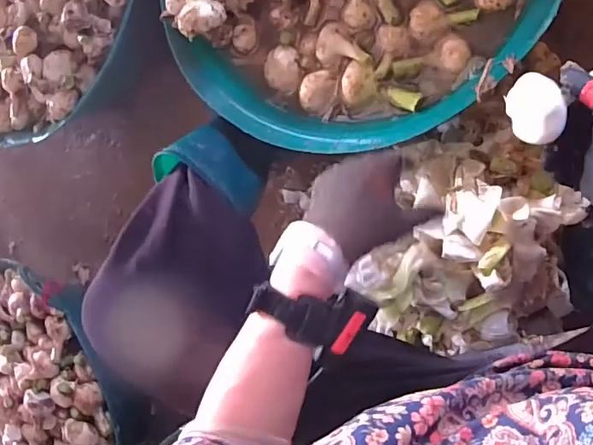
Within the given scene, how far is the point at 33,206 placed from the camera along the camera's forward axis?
1203 mm

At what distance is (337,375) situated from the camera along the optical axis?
1.758 ft

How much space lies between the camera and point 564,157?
0.38 m

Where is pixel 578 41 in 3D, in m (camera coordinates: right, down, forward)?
(0.368, -0.236, 0.593)

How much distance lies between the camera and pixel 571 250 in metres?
0.60

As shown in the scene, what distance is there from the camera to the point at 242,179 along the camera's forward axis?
0.65 m

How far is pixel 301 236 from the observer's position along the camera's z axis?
39.9cm

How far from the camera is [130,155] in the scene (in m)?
1.00

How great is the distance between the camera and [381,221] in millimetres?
417

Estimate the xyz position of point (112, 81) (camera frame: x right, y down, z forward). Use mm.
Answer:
(-379, -263, 986)

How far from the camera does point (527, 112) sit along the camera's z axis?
1.174 feet
